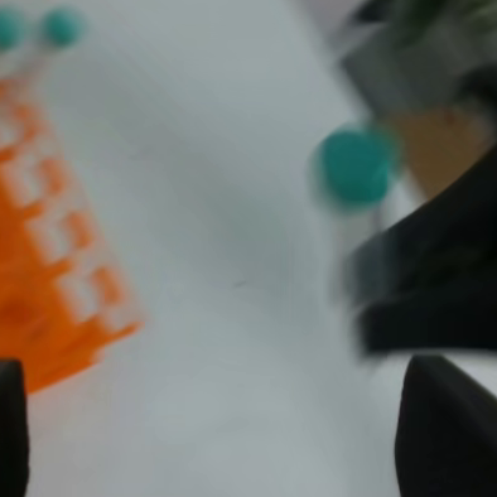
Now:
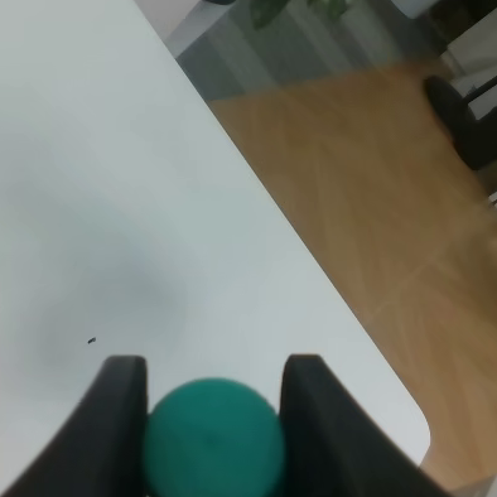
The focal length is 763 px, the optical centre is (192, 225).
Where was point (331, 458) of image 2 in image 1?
on the gripper
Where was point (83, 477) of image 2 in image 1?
on the gripper
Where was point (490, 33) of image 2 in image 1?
out of view
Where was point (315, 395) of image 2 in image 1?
on the gripper
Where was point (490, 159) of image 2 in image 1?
out of view
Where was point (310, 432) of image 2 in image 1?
on the gripper
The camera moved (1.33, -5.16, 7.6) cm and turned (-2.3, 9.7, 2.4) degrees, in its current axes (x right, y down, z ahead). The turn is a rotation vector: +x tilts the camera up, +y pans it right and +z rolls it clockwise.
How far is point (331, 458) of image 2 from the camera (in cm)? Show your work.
Same point in image 1: it moves with the camera, so can't triangulate
Depth by eye ≈ 8.9 cm
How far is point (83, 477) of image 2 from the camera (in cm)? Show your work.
Same point in image 1: it moves with the camera, so can't triangulate
Depth by eye ≈ 8.5 cm
